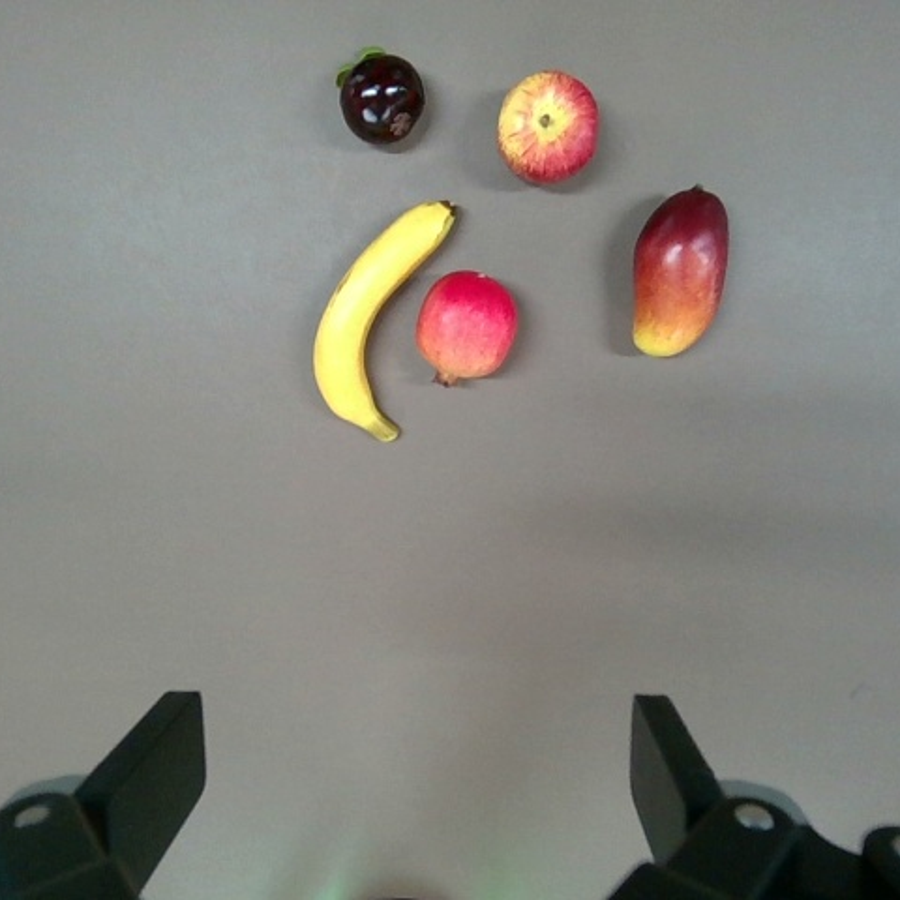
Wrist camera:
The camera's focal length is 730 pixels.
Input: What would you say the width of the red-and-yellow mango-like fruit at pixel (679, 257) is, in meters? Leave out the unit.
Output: 0.063
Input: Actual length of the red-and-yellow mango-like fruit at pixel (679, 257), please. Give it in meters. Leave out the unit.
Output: 0.114
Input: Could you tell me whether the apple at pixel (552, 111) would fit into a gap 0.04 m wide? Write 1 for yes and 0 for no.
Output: 0
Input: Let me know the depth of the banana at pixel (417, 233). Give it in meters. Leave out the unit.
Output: 0.539
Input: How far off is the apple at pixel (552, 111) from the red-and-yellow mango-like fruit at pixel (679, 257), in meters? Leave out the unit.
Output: 0.133
